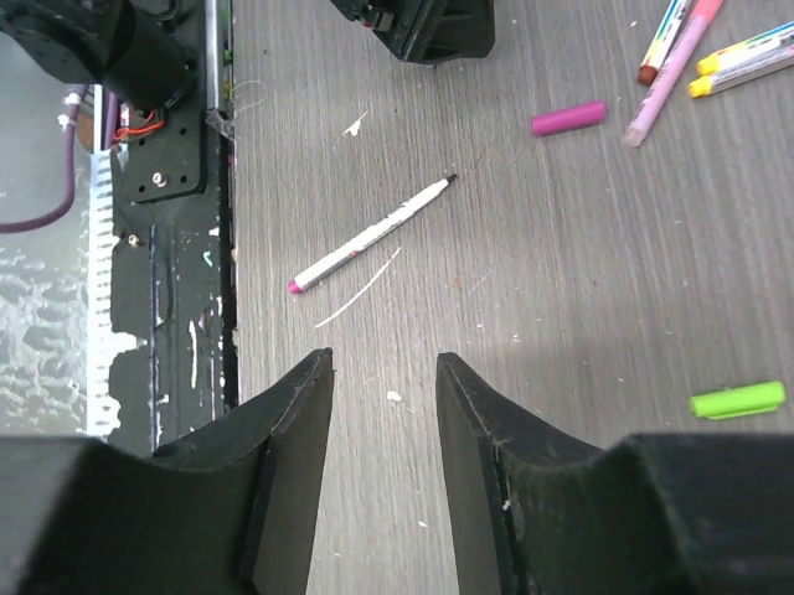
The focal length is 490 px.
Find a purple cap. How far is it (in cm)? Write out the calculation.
Position in the image: (588, 114)
Endpoints: (533, 128), (606, 110)
Span in the image = sqrt((606 - 533)**2 + (128 - 110)**2) = 75 px
Actual span ~ 4.2 cm
Depth = focal length * actual span / span in the image = 490 * 4.2 / 75 = 27.4 cm
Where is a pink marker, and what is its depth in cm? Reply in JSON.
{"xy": [658, 89], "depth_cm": 27.9}
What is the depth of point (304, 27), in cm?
37.0
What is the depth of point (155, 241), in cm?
38.2
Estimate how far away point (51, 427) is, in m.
0.39
